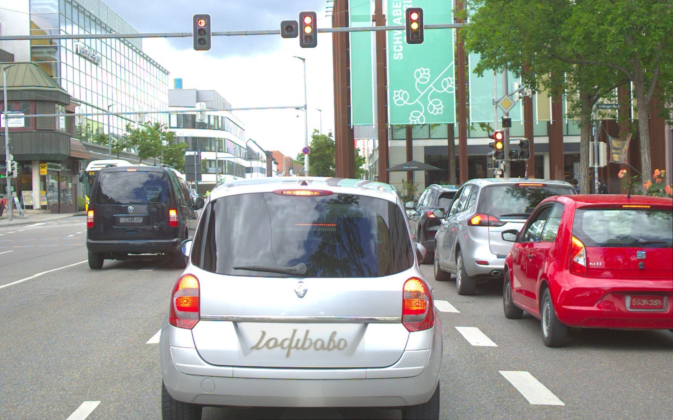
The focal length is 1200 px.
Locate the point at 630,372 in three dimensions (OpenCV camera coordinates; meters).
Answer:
(2.47, 1.38, 10.00)

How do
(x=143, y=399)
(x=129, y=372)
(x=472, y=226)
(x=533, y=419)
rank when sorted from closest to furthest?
(x=533, y=419)
(x=143, y=399)
(x=129, y=372)
(x=472, y=226)

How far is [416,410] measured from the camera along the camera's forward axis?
22.1 feet

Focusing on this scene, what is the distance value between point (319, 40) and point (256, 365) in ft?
93.4

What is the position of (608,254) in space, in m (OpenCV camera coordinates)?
(2.52, 0.45, 11.05)

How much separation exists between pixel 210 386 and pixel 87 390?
2.38m

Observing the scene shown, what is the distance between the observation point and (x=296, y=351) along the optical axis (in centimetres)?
666

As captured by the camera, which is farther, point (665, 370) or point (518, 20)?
point (518, 20)

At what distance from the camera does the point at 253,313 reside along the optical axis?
22.1ft

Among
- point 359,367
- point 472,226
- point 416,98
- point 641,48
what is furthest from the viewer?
point 416,98

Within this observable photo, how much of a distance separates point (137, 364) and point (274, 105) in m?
55.6

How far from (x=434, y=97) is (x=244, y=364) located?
58.9 meters

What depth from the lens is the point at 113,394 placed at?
870 cm

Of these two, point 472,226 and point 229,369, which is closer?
point 229,369

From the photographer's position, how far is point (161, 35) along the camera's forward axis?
3478cm

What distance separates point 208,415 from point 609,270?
4.90 m

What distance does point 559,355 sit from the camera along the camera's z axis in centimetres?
1106

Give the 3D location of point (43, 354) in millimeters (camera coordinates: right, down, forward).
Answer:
(-2587, 1322, 10704)

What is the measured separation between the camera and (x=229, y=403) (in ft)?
22.1

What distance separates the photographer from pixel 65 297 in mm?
15891

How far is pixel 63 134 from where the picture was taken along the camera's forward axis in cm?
7289

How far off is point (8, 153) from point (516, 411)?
67.5m

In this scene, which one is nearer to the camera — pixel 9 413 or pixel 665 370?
pixel 9 413
